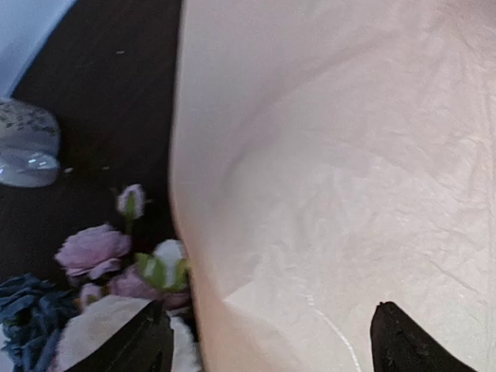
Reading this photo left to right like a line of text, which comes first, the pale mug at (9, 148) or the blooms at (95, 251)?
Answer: the pale mug
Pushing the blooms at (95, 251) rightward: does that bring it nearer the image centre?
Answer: yes
